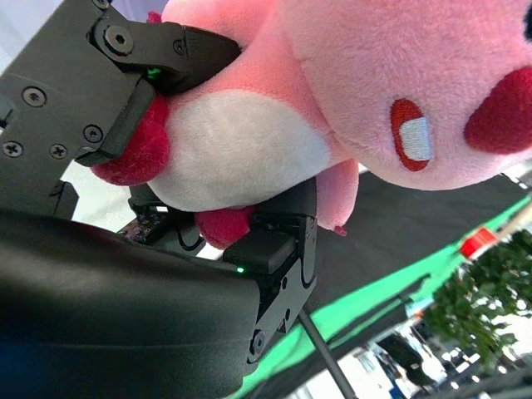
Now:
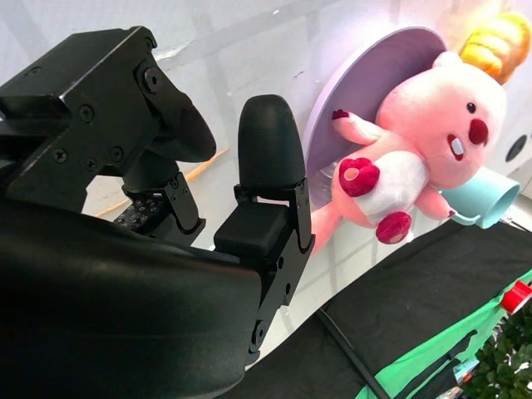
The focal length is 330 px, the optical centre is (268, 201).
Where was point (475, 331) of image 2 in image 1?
[429, 274]
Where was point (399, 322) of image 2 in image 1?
[346, 263]
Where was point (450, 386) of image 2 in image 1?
[401, 321]
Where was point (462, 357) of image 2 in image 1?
[416, 296]
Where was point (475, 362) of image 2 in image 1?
[429, 300]
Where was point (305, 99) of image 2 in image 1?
out of view
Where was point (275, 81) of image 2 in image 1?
out of view
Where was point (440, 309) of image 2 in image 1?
[392, 252]
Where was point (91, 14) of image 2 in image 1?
out of view
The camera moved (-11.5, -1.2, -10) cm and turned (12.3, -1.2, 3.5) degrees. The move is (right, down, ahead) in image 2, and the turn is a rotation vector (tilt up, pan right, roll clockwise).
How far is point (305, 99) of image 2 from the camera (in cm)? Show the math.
Same point in image 1: out of view, so can't triangulate
Depth ≈ 29.4 cm
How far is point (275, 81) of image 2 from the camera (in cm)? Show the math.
Same point in image 1: out of view, so can't triangulate
Depth ≈ 26.6 cm
